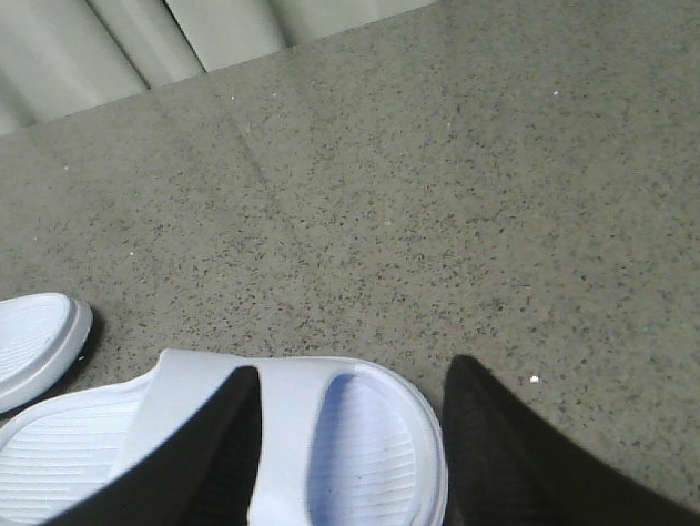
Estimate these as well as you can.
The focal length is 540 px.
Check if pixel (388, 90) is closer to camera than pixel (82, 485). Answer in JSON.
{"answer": false}
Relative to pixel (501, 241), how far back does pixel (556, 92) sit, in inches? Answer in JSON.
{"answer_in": 2.8}
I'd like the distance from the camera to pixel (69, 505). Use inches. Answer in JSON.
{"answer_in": 10.4}
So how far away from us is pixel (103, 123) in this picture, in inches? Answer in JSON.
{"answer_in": 23.4}
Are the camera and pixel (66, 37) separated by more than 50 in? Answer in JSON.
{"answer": false}
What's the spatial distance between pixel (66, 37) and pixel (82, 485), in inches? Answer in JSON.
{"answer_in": 19.6}
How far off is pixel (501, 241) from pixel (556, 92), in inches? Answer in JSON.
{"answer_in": 5.4}
